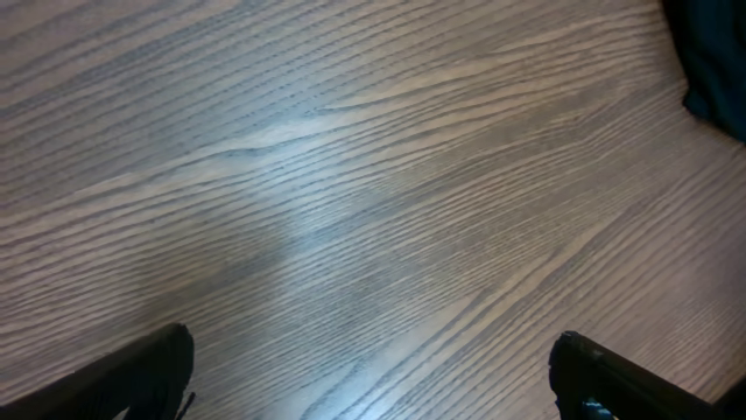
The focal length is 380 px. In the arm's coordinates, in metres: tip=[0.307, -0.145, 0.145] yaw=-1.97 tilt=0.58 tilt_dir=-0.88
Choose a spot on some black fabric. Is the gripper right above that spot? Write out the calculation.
Black fabric: at (705, 21)
Spot straight below the gripper: (302, 274)
Error right in the picture: about 0.344 m
Error up in the picture: about 0.214 m
Picture right, in the arm's axes = (cos(yaw), sin(yaw)) = (cos(-1.97), sin(-1.97)) = (-0.389, -0.921)
Picture up, in the arm's axes = (-sin(yaw), cos(yaw)) = (0.921, -0.389)
Move = error right * picture right + error up * picture up = 0.344 * (-0.389, -0.921) + 0.214 * (0.921, -0.389) = (0.063, -0.400) m
Goal = tip + move = (0.307, -0.145) + (0.063, -0.400) = (0.370, -0.545) m
Distance to move = sqrt(0.063^2 + (-0.400)^2) = 0.405 m
Lined up (within 0.02 m)? 0.405 >= 0.02, so no
